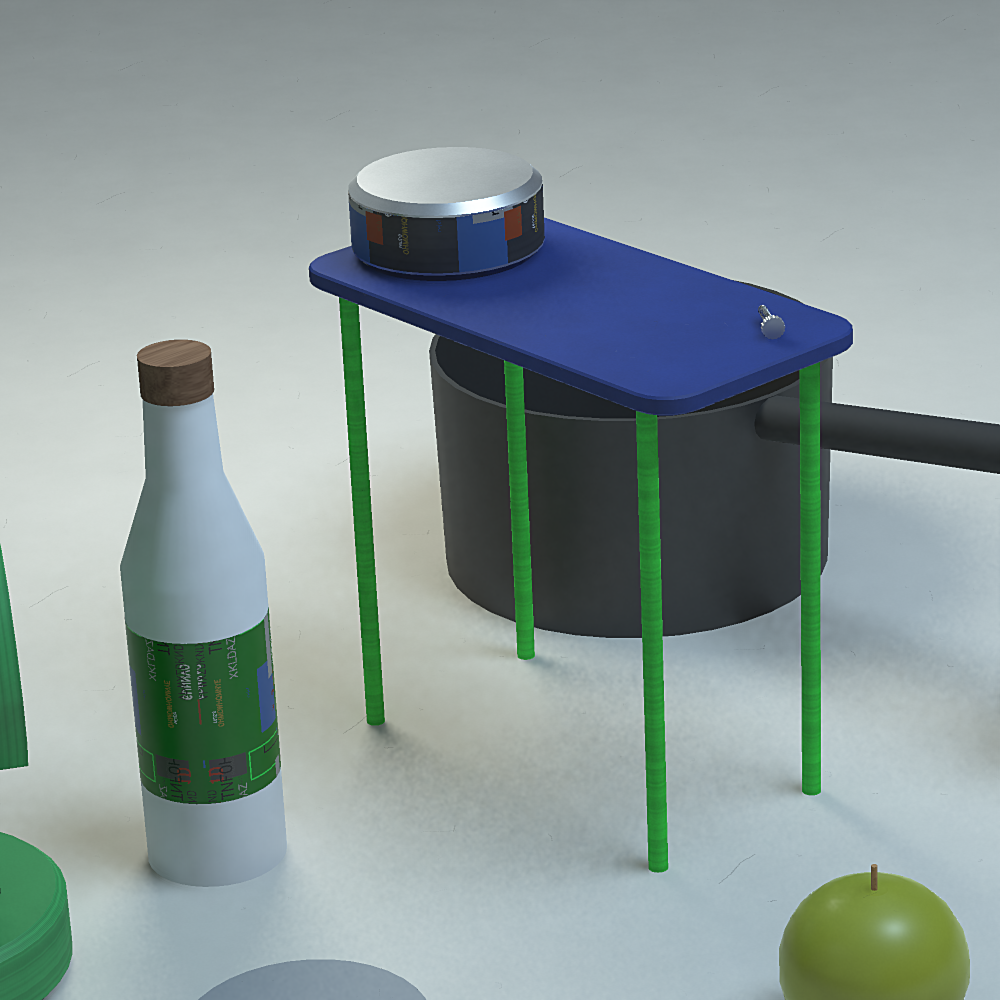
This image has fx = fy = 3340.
### Quick one: how much further out is pixel column 123, row 674 than the bottle located at column 199, row 642?
[A] 1.50m
[B] 0.81m
[C] 0.23m
[D] 0.43m
[C]

### What's the range from the camera to the can located at column 446, row 213?
[A] 2.56m
[B] 1.42m
[C] 0.79m
[D] 0.44m
[B]

### Please compute the straight-line distance between the can located at column 446, row 213 and the bolt located at column 771, row 324.
[A] 0.10m
[B] 0.16m
[B]

### Pixel column 694, row 865 and pixel column 127, row 509: which one is nearer to the camera?
[A] pixel column 127, row 509
[B] pixel column 694, row 865
[B]

### How far is the bolt located at column 771, row 324 from where the picture was taken?
[A] 1.36m
[B] 0.72m
[C] 2.56m
[A]

### For my depth test, please say which of pixel column 670, row 551 and pixel column 300, row 931 is the farther object.
[A] pixel column 670, row 551
[B] pixel column 300, row 931
[A]

### Distance of pixel column 694, row 865 relative to the bottle located at column 199, row 642?
[A] 0.23m
[B] 0.88m
[C] 0.56m
[D] 0.36m
[A]

